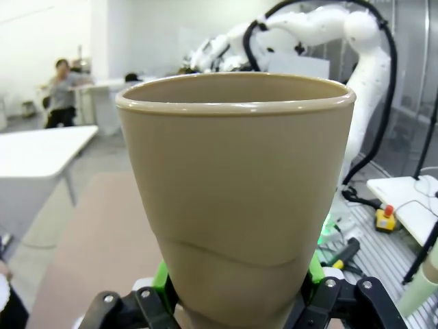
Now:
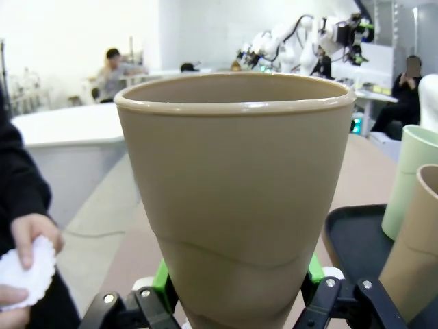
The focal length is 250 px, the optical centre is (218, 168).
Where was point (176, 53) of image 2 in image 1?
[123, 61]
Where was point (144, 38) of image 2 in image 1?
[93, 47]
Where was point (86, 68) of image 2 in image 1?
[39, 75]
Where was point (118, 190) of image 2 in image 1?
[66, 202]
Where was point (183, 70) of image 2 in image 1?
[127, 80]
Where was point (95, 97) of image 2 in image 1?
[46, 107]
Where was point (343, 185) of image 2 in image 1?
hidden
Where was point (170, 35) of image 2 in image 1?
[119, 42]
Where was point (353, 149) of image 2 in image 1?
hidden
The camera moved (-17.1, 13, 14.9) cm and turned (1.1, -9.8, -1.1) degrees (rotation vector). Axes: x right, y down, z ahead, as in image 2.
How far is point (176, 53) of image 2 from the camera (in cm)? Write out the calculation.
In image 1: (123, 61)
Lens distortion: too large to triangulate
Depth by eye ≈ 382.3 cm
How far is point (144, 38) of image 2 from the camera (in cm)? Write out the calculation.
In image 1: (93, 47)
Lens distortion: too large to triangulate
Depth by eye ≈ 293.8 cm
